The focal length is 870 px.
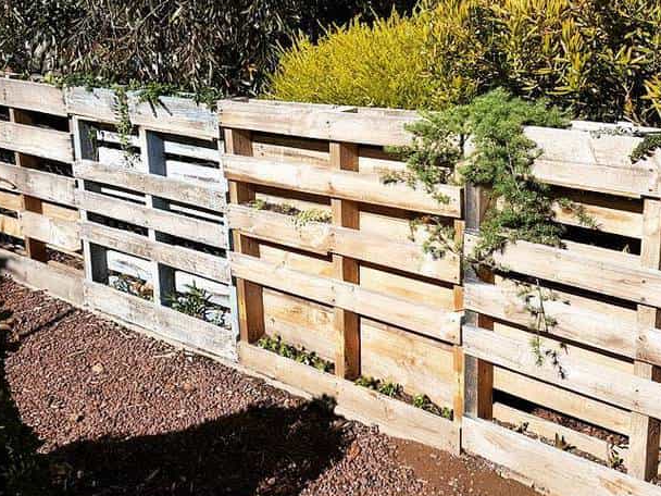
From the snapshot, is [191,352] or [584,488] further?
[191,352]

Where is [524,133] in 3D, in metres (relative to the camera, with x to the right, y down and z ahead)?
(0.79, -0.46, 3.49)

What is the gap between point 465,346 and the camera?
3924 mm

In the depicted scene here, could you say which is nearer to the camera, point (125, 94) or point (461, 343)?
point (461, 343)

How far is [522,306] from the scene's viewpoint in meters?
3.70

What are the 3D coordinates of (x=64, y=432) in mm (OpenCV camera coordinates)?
(-1372, 947, 4565)

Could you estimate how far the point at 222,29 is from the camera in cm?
499

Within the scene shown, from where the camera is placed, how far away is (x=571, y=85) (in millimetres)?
3555

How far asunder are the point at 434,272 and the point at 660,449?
1.18 m

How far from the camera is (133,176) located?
5.40 m

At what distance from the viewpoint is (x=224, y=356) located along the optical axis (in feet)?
17.1

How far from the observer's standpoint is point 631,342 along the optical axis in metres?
3.34

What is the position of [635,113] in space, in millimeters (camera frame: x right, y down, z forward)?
(1280, -564, 3607)

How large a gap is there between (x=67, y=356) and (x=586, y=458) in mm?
3251

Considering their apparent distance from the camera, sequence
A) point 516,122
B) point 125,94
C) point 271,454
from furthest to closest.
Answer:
1. point 125,94
2. point 271,454
3. point 516,122

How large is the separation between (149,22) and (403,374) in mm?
2556

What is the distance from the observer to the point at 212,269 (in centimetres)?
511

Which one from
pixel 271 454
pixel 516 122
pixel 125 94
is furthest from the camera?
pixel 125 94

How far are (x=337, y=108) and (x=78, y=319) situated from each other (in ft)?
9.29

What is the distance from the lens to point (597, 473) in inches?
142

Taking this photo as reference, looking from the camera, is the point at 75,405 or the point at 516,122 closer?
the point at 516,122

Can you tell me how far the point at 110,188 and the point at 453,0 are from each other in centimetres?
307

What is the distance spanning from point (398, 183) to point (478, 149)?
0.50 metres
